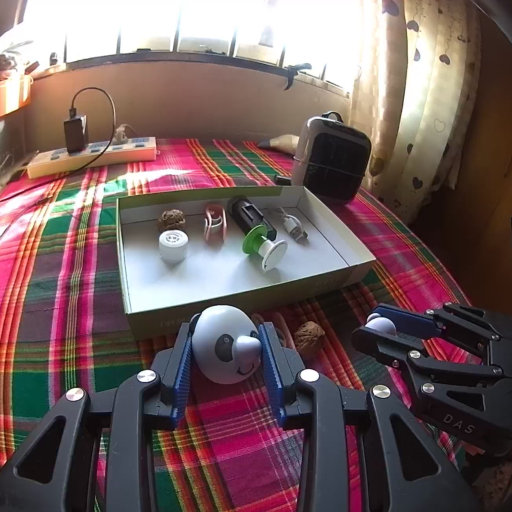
Could you tell me the width of the white cap at pixel <174, 240> (mm)? Roughly is fine. Return JSON.
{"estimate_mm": 25}

Please report the distance between the lens and the white cap at pixel <174, 240>. In mm, please. Roughly is fine. Return JSON.
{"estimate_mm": 216}

What depth would a depth sensor at the camera report for the pink clip at pixel <216, 216> (mm)? Roughly is fine. Return JSON.
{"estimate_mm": 266}

